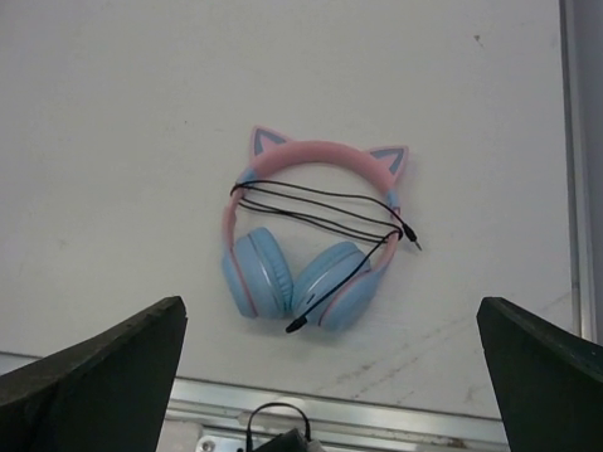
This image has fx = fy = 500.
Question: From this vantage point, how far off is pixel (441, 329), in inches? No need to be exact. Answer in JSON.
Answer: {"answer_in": 19}

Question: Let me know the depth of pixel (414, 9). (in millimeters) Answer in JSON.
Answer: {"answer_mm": 626}

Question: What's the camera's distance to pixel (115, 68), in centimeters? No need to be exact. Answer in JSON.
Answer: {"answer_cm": 62}

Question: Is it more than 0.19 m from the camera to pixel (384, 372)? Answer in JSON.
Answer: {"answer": true}

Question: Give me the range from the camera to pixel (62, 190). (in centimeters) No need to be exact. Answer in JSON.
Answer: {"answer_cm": 56}

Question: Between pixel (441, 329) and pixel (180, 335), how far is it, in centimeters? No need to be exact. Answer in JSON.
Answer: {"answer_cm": 38}

